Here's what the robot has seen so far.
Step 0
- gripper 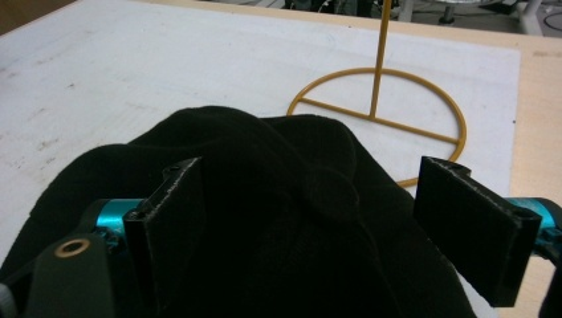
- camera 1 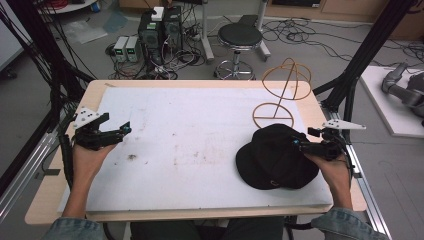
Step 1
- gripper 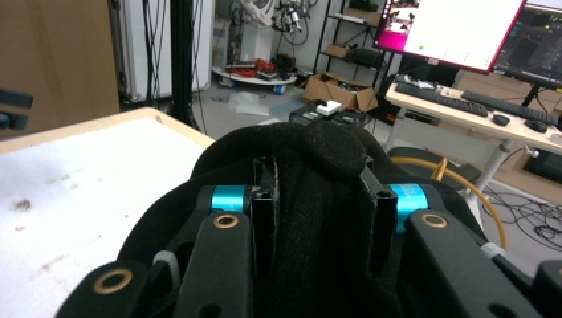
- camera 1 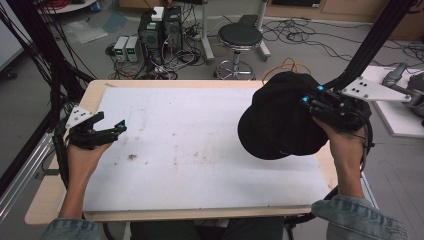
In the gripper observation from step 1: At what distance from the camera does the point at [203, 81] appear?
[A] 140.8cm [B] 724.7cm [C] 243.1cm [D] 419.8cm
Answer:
[C] 243.1cm
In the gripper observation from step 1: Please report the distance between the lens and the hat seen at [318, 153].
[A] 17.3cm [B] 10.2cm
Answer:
[B] 10.2cm
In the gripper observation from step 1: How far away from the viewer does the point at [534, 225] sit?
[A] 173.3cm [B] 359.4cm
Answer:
[A] 173.3cm
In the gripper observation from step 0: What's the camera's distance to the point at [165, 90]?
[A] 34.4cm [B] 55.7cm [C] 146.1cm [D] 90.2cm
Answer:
[A] 34.4cm
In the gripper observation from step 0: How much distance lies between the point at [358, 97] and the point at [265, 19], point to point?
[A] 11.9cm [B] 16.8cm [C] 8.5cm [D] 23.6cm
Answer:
[D] 23.6cm
